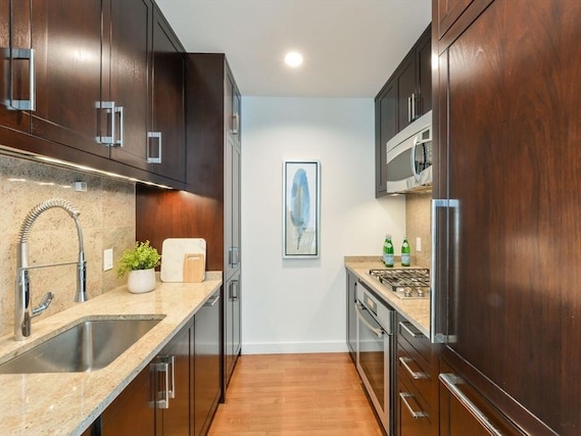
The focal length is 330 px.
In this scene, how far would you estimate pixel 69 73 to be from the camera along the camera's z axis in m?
1.09

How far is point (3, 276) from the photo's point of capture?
126cm

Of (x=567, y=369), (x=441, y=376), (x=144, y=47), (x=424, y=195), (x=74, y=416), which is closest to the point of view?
(x=567, y=369)

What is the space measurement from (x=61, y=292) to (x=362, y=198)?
101 inches

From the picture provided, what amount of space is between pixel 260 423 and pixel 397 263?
185cm

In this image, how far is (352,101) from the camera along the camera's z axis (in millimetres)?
3298

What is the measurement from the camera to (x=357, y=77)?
276cm

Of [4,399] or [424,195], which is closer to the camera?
[4,399]

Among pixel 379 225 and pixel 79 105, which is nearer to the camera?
pixel 79 105

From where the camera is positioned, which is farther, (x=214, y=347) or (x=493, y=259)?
(x=214, y=347)

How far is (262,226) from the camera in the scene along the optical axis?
3.24 m

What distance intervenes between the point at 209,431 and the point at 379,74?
2.89 m

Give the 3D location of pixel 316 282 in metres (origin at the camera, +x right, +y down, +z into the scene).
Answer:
(0.26, 0.64, 3.28)

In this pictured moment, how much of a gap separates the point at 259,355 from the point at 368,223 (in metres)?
1.68

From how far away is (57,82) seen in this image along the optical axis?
1024mm

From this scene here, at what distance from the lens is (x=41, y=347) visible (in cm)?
125

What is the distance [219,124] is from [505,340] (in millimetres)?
2128

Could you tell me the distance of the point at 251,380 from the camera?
2.72 metres

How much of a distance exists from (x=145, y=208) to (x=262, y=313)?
1.55 metres

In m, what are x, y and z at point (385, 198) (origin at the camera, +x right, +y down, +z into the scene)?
(0.95, -0.19, 3.26)

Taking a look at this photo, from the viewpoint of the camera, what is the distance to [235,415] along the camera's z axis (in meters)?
2.26

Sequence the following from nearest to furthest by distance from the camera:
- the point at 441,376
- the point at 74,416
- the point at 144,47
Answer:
1. the point at 74,416
2. the point at 441,376
3. the point at 144,47

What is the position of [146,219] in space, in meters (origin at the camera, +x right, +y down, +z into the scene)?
(-1.03, 0.01, 2.37)
